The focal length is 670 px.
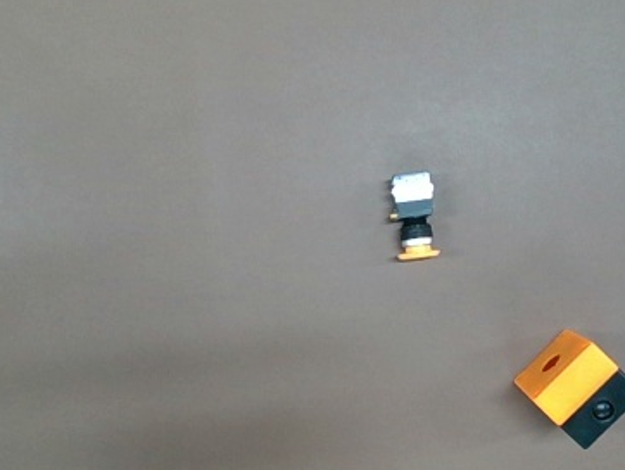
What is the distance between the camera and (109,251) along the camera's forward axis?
64.7 cm

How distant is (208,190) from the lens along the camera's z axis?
0.639 meters

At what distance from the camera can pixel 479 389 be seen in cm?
62.8

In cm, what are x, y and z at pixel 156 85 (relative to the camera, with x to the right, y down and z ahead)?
(-14.4, -13.7, 63.9)

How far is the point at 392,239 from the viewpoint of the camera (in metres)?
0.629

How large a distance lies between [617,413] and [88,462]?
501 millimetres

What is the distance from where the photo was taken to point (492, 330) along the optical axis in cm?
62.6

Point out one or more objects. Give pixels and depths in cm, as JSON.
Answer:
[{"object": "orange cube", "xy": [577, 382], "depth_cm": 55.0}]

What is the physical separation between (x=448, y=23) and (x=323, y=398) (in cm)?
36.7

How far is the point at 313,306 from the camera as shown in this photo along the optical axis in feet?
2.087

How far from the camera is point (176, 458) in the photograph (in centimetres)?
64.9

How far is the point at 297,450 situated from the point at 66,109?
392 mm

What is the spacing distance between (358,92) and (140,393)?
355mm

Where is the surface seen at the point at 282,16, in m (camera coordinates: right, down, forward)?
(-0.027, -0.197, 0.629)

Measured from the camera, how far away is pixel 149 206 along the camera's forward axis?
2.111 ft
